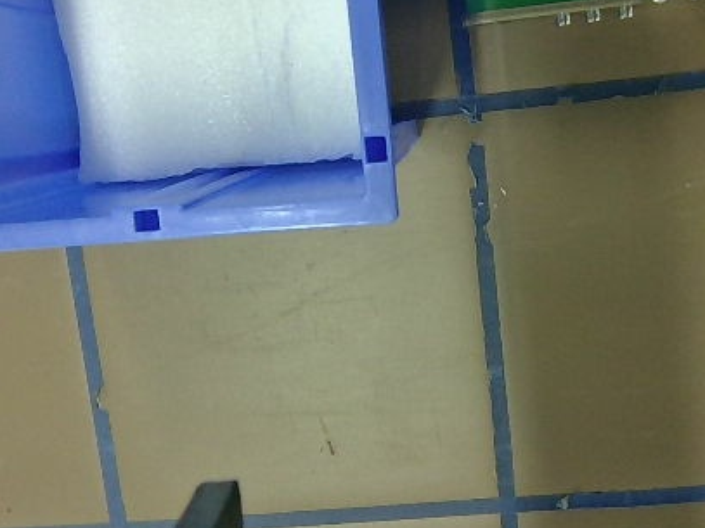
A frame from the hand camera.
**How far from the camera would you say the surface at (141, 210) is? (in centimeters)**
32.8

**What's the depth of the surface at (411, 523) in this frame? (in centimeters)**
49.7

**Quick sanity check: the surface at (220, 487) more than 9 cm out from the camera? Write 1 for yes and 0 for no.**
1

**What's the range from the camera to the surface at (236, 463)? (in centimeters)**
50.4

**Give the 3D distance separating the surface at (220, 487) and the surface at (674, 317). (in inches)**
14.3

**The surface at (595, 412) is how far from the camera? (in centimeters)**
46.5

